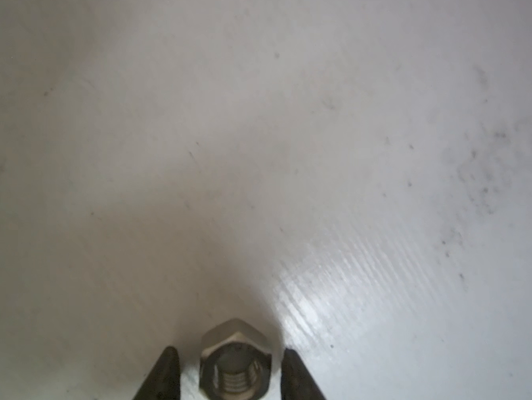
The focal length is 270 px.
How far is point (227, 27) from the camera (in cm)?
8.0
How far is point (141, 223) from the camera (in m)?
0.088
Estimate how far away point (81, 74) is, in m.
0.080
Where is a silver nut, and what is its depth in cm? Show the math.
Position in the image: (235, 357)
Edge pixels: (200, 361), (271, 366)
Span in the image = sqrt((271 - 200)^2 + (366 - 361)^2) = 71 px
Real span: about 2.3 cm
Depth = focal length * real span / span in the image = 270 * 2.3 / 71 = 8.7 cm
